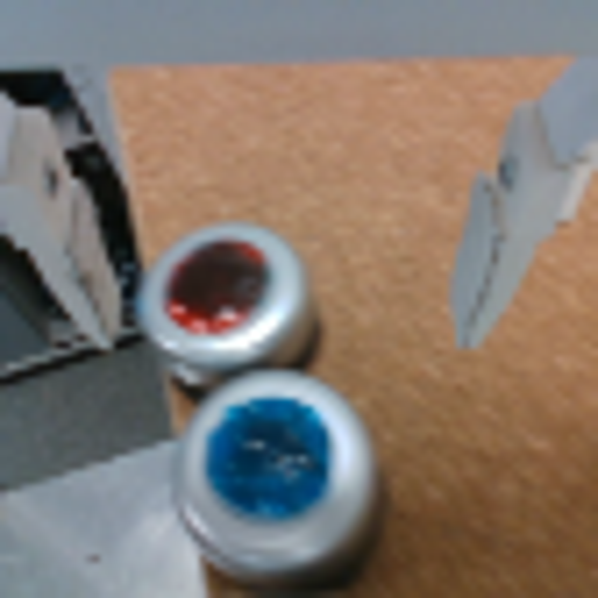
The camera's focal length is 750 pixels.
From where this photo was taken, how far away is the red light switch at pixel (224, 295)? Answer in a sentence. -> It's 27.9 centimetres away.
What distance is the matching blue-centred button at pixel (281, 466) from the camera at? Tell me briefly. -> Estimated at 23.8 centimetres.
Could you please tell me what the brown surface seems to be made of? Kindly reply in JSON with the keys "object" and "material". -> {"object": "brown surface", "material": "wood or cork-like board"}
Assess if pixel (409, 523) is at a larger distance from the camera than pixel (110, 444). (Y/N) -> N.
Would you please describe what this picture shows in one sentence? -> Two round silver button-like objects, one with a red centre and one with a blue centre, sit on a brown surface between the pale fingers of a gripper.
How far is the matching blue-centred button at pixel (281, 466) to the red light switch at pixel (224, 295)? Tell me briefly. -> ~7.2 centimetres
